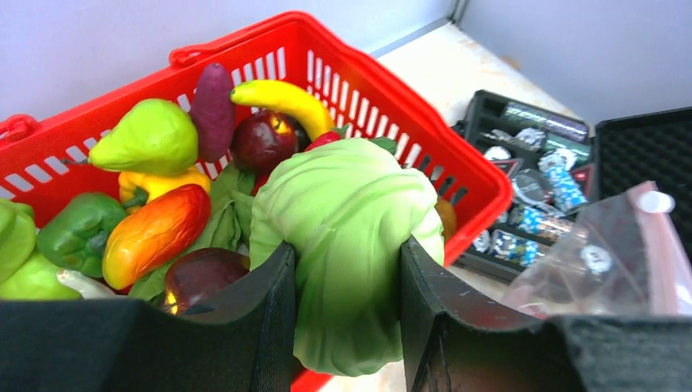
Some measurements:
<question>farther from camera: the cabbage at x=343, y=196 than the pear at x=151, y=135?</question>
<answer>No</answer>
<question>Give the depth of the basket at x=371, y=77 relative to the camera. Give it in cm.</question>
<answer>36.6</answer>
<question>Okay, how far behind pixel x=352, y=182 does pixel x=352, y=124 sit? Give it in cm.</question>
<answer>29.7</answer>
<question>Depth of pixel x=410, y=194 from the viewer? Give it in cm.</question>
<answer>13.0</answer>
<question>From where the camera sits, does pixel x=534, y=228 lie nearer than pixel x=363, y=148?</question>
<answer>No</answer>
